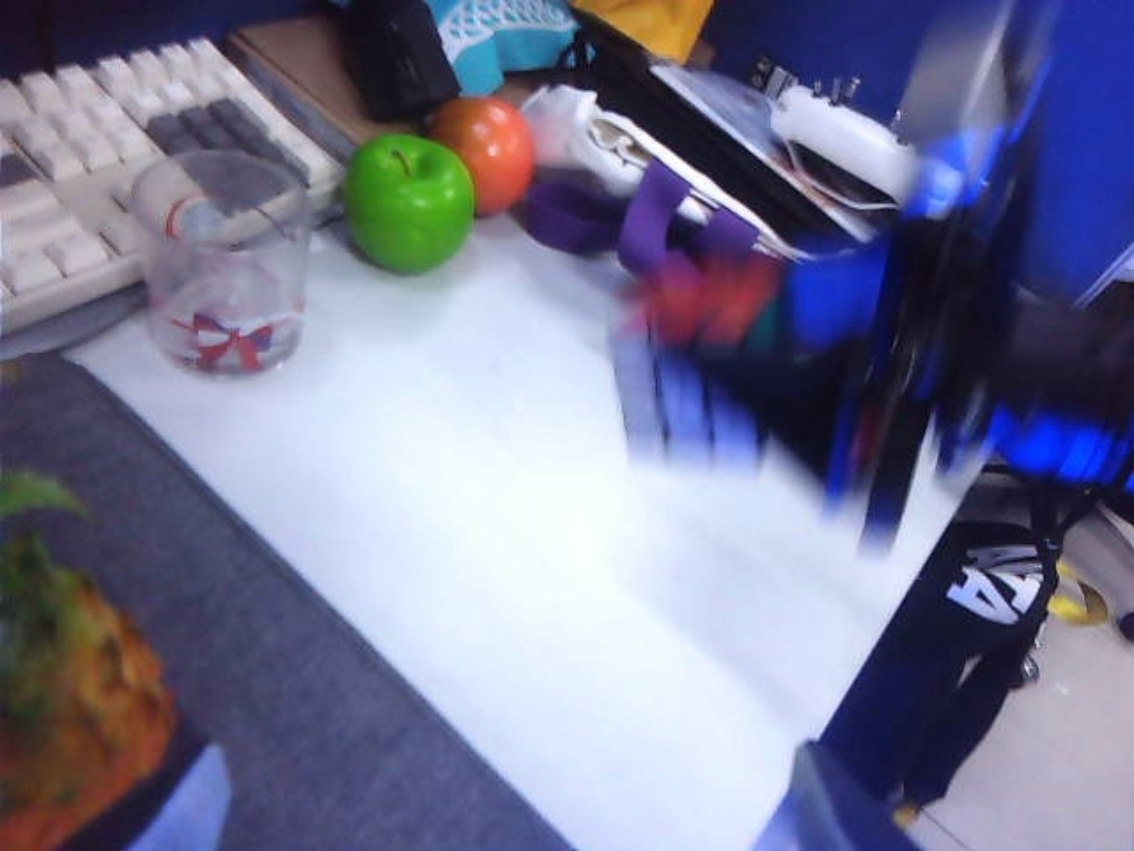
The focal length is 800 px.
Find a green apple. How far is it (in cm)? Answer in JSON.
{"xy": [408, 190], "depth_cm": 47.1}
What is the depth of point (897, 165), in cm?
61.3
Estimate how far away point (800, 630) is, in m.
0.434
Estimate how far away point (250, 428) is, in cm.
41.2
